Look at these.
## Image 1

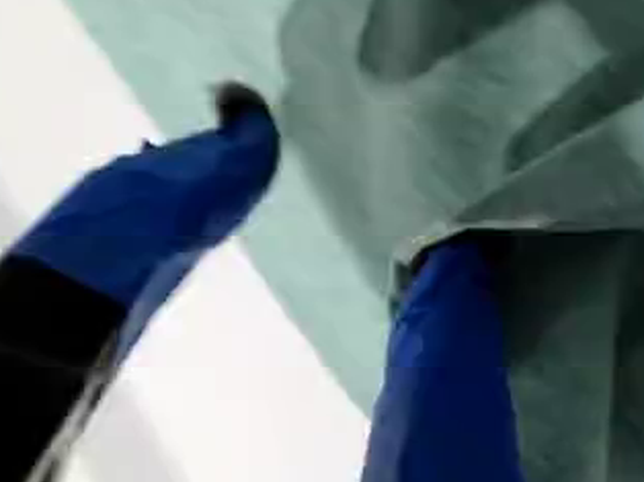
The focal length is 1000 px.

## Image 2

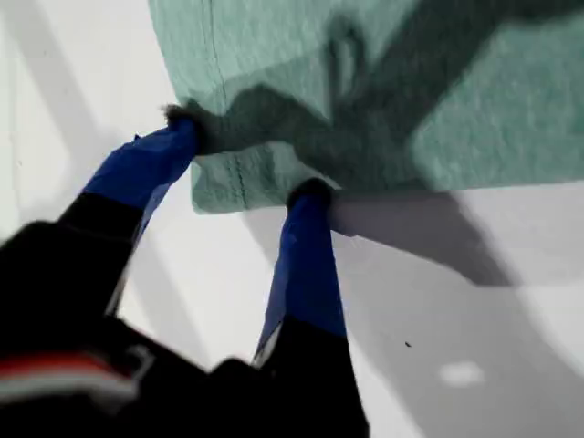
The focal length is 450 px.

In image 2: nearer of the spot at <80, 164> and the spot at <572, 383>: The spot at <572, 383>.
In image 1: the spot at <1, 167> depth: 0.228m.
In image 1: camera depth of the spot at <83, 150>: 0.211m.
